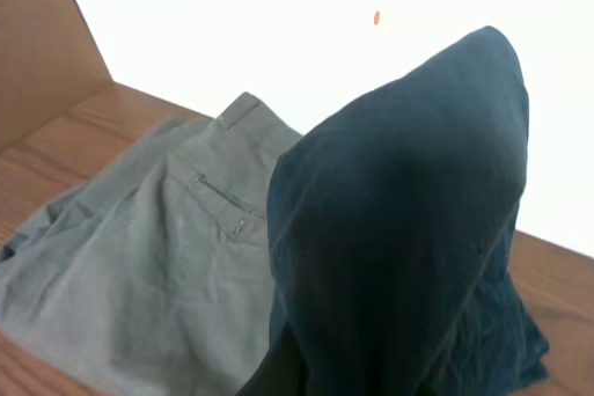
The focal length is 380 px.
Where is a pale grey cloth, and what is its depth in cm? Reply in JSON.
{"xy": [124, 286], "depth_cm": 27.2}
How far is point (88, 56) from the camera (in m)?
0.45
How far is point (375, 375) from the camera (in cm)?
6.2
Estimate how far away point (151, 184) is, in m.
0.33
